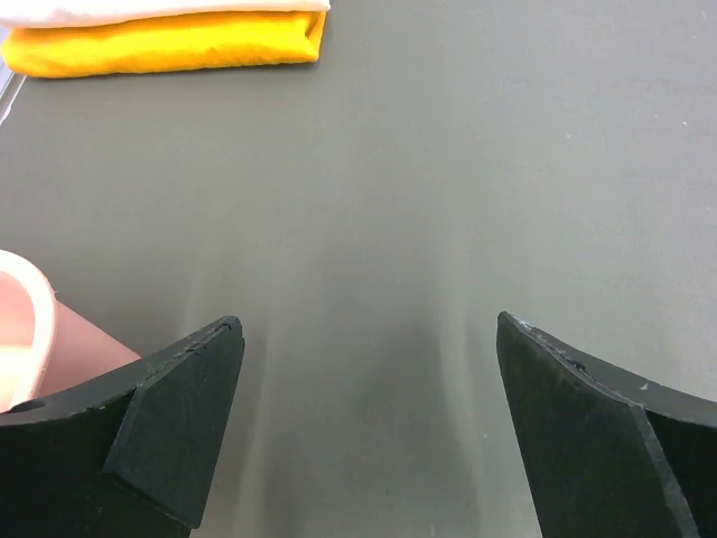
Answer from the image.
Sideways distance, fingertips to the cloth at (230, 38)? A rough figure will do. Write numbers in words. Eight centimetres to the left.
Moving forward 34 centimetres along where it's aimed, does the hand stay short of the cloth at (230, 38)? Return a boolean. False
